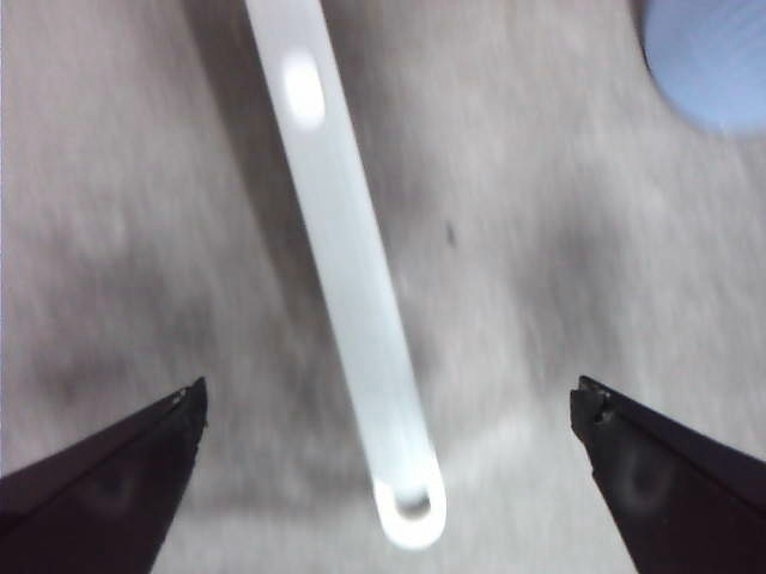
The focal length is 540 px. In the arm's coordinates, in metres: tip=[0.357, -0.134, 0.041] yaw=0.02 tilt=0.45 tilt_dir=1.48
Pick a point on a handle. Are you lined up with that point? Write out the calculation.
Handle: pixel (348, 275)
Where the gripper would land: (388, 390)
Offset right in the picture ~ -0.010 m
Offset up in the picture ~ 0.032 m
Picture right, in the arm's axes = (cos(yaw), sin(yaw)) = (cos(0.02), sin(0.02)) = (1.000, 0.020)
Picture up, in the arm's axes = (-sin(yaw), cos(yaw)) = (-0.020, 1.000)
Move = offset right * picture right + offset up * picture up = -0.010 * (1.000, 0.020) + 0.032 * (-0.020, 1.000) = (-0.011, 0.032) m
Goal = tip + move = (0.357, -0.134) + (-0.011, 0.032) = (0.346, -0.102) m
Distance to move = sqrt((-0.011)**2 + 0.032**2) = 0.034 m
Lined up (within 0.02 m)? 0.034 >= 0.02, so no
